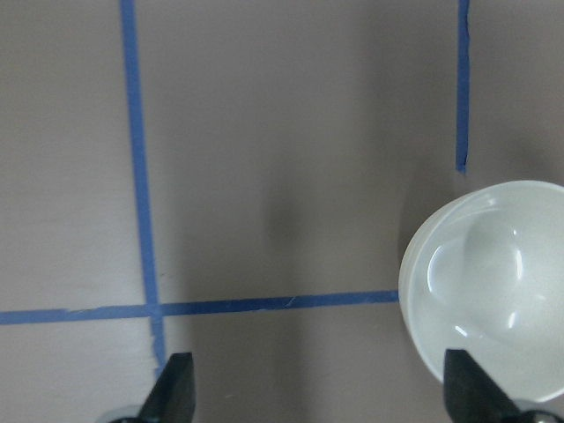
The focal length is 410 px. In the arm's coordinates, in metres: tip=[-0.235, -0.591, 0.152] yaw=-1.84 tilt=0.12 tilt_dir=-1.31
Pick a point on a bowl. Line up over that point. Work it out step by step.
Bowl: at (482, 269)
Spot straight below the gripper: (281, 278)
Gap right in the image ~ 0.160 m
Gap up in the image ~ 0.000 m
Image right, in the arm's axes = (cos(yaw), sin(yaw)) = (cos(-1.84), sin(-1.84)) = (-0.266, -0.964)
Image up, in the arm's axes = (-sin(yaw), cos(yaw)) = (0.964, -0.266)
Move = gap right * image right + gap up * image up = 0.160 * (-0.266, -0.964) + 0.000 * (0.964, -0.266) = (-0.043, -0.154) m
Goal = tip + move = (-0.235, -0.591) + (-0.043, -0.154) = (-0.278, -0.745) m
Distance to move = sqrt((-0.043)**2 + (-0.154)**2) = 0.160 m
Lined up to begin with (within 0.02 m)? 0.160 >= 0.02, so no
